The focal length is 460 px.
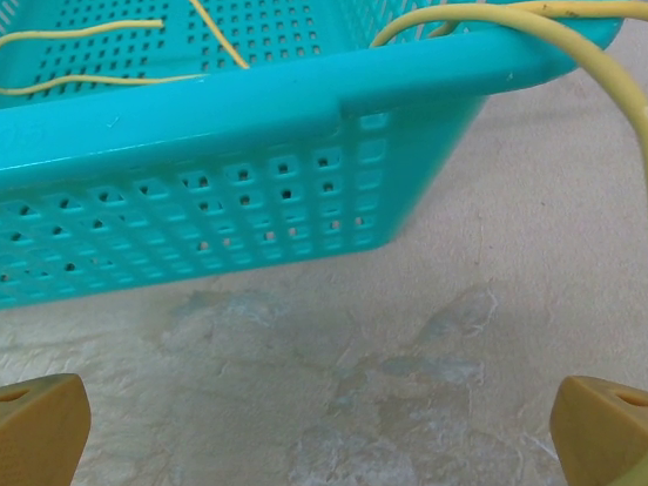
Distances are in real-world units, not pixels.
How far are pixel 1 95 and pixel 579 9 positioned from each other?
285 millimetres

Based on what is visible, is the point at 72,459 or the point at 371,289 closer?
the point at 72,459

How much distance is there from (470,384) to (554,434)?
0.179ft

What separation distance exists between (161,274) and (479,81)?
0.126 meters

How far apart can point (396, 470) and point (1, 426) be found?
0.105 metres

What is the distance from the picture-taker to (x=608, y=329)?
158 mm

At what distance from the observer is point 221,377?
157 millimetres

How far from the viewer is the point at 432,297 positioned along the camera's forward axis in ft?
0.554

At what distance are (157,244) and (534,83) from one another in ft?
0.355

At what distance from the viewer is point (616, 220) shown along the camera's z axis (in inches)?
7.19

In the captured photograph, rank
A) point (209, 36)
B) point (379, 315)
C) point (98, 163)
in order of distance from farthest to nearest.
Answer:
point (209, 36), point (379, 315), point (98, 163)

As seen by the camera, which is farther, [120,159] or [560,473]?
[560,473]

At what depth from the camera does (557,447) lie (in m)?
0.095

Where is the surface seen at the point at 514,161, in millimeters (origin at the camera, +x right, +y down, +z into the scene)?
(84, -36, 204)

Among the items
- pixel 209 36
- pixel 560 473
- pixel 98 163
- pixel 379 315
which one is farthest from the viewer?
pixel 209 36

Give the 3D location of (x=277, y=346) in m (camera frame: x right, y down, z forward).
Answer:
(-0.016, 0.036, 0.162)

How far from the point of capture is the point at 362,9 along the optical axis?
0.233 meters

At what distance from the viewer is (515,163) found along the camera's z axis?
203 millimetres

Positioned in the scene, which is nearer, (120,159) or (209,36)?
(120,159)

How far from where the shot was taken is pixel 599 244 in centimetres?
17.7

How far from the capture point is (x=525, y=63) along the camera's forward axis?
76mm

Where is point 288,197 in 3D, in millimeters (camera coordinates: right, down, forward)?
(-10, -13, 130)

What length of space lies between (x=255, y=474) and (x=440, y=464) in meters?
0.055
